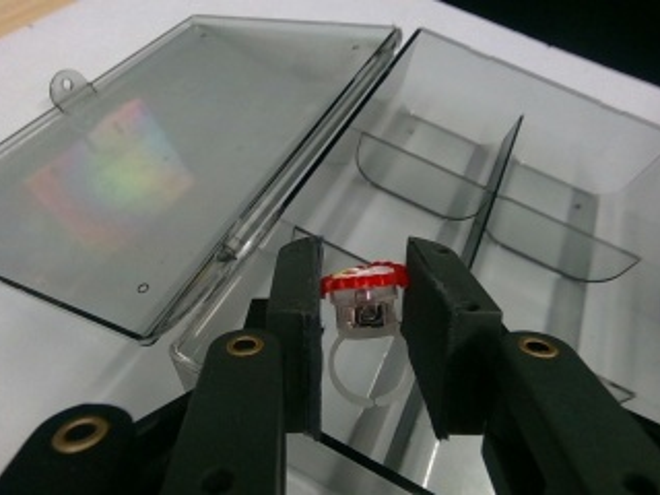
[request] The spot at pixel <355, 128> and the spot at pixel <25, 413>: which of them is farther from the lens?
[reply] spot at pixel <355, 128>
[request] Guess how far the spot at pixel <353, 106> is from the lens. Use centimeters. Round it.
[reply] 17
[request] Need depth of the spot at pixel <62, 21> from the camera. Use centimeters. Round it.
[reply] 23
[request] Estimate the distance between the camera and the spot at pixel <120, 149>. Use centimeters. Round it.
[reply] 19
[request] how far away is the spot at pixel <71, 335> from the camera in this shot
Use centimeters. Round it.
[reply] 14
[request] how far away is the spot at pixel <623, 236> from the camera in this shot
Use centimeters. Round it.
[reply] 19
